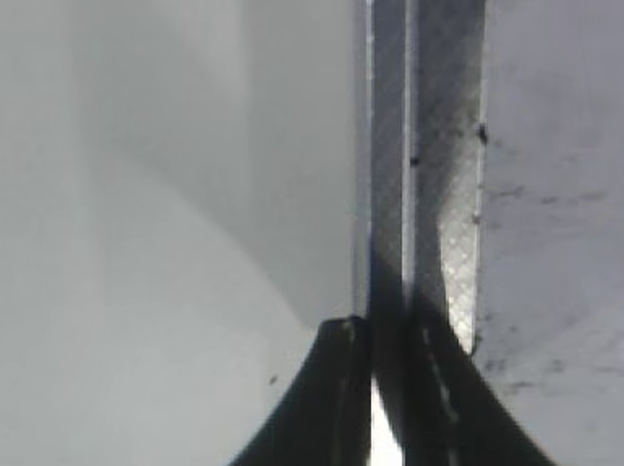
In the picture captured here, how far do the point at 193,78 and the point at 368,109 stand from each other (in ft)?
0.083

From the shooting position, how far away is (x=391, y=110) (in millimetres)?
111

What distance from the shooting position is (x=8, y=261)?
127 millimetres

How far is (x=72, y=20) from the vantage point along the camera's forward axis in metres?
0.110

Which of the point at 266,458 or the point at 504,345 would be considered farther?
the point at 504,345

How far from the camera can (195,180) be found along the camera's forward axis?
0.120 metres

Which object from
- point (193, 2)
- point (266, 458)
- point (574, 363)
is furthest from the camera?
point (574, 363)

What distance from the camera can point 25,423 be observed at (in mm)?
139

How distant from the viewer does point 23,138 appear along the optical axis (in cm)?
11.8

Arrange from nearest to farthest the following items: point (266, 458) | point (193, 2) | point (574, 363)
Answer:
1. point (266, 458)
2. point (193, 2)
3. point (574, 363)

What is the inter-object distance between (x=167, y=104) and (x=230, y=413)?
0.054 m

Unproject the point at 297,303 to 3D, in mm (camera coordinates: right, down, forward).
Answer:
(-2, 11, 129)

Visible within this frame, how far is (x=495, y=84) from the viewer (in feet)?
0.357

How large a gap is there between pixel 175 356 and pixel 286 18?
0.058 metres

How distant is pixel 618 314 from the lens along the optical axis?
4.94 inches

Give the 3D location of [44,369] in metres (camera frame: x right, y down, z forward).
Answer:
(-0.043, 0.022, 0.135)

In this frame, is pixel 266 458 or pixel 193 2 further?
pixel 193 2

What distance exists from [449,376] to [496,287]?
3.0 centimetres

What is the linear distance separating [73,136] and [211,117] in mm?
20

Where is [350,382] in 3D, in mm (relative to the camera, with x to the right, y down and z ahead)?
(5, 18, 98)

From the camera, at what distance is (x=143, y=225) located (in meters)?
0.124

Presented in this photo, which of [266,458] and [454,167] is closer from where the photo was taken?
[266,458]
